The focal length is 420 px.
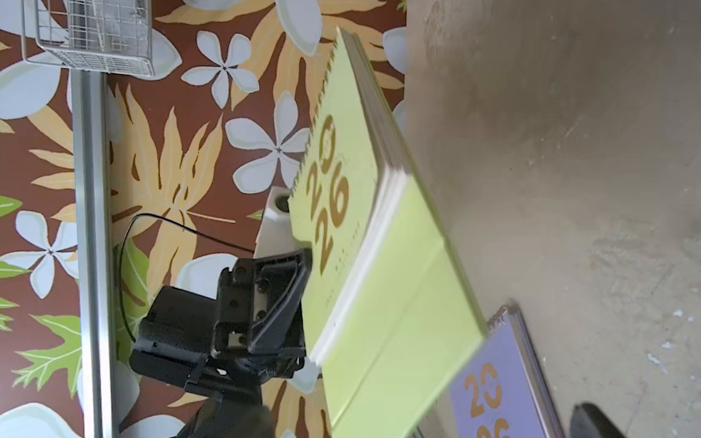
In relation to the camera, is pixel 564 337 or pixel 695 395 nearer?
pixel 695 395

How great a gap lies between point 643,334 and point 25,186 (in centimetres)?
68.1

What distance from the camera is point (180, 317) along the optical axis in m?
0.408

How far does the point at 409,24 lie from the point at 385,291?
502 mm

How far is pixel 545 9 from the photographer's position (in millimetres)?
298

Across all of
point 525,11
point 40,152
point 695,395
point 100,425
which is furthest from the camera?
point 100,425

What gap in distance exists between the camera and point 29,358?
622mm

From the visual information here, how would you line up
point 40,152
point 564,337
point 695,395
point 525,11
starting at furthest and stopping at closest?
point 40,152 → point 525,11 → point 564,337 → point 695,395

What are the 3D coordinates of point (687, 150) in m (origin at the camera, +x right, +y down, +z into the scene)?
(0.180, -0.034, 0.192)

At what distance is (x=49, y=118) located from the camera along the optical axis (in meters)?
0.581

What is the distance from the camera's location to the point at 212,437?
42.8cm

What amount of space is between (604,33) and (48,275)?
67.9cm

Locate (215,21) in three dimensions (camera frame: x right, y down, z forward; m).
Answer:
(-0.180, -0.257, 0.601)

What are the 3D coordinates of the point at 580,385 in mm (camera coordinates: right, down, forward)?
(165, 110, 280)

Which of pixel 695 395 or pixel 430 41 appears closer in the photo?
pixel 695 395

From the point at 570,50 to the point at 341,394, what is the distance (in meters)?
0.261

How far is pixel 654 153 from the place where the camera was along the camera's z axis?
0.695ft

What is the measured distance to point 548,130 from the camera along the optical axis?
0.300 metres

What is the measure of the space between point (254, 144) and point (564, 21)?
0.466 meters

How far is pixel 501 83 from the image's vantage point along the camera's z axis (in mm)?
360

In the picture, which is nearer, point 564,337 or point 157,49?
point 564,337

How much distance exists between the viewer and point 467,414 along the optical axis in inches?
16.44

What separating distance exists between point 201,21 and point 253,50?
0.073 metres
